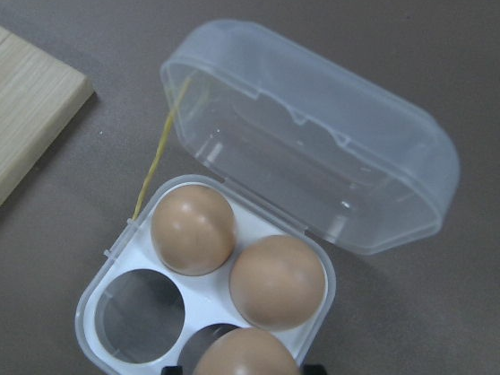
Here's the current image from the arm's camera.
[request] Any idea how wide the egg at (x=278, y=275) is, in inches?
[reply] 1.7in.
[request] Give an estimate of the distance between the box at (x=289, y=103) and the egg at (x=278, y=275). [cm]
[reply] 8.9cm.
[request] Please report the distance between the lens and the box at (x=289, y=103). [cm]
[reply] 11.7cm.
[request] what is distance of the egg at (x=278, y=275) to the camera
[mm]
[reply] 178mm.
